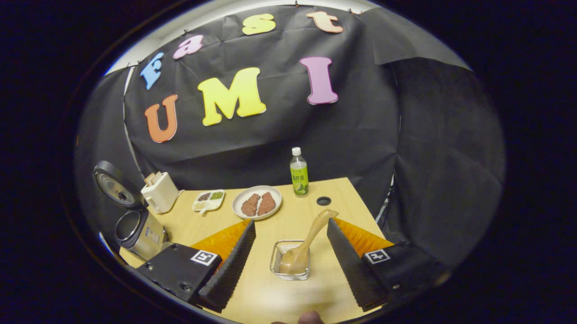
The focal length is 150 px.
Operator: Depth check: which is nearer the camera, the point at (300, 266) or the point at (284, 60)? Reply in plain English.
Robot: It's the point at (300, 266).
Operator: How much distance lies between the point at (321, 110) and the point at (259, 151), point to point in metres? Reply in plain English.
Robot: It comes to 0.396 metres.
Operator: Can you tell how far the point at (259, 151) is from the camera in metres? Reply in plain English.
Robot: I'd estimate 0.735 metres.
